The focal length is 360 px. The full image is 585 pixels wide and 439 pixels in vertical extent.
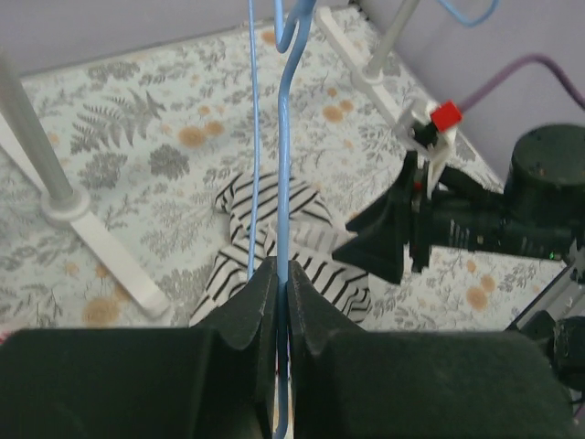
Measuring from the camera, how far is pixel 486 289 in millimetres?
600

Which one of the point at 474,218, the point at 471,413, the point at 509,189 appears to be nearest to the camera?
the point at 471,413

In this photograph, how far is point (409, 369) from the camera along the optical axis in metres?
0.032

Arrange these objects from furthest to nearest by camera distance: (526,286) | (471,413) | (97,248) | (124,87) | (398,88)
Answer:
1. (398,88)
2. (526,286)
3. (124,87)
4. (97,248)
5. (471,413)

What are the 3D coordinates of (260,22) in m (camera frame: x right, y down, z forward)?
(-0.049, -0.402, 0.715)

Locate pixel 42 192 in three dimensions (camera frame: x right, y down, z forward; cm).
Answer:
(-30.3, -3.8, 44.2)

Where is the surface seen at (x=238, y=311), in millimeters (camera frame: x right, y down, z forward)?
(-12, 22, 89)

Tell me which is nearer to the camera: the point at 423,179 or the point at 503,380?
the point at 503,380

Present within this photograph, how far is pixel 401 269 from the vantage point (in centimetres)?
36.4

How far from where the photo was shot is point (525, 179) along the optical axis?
10.13 inches

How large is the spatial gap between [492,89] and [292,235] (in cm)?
51.6

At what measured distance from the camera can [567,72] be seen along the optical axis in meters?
0.594

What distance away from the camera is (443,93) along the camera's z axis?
0.786m

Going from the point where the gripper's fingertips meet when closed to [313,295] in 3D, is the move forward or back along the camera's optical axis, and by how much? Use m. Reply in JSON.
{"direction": "back", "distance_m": 0.049}

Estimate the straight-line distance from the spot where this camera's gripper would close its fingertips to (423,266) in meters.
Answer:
0.250

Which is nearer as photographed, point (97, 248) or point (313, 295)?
point (313, 295)

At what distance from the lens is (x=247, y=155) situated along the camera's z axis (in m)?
0.577

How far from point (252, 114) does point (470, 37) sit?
46.2 cm

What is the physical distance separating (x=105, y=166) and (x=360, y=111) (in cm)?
45.9

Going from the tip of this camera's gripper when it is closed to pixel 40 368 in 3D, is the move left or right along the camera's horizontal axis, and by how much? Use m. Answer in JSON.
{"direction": "left", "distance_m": 0.020}

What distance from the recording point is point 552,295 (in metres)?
0.634

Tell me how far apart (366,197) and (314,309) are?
1.765ft

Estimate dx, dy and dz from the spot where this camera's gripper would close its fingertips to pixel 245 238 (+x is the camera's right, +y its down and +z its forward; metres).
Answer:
(-0.053, 0.003, 0.340)

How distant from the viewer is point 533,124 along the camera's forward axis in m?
0.667

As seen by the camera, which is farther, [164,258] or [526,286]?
[526,286]

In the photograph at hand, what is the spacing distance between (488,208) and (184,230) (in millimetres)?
371

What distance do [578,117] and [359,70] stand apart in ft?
1.267
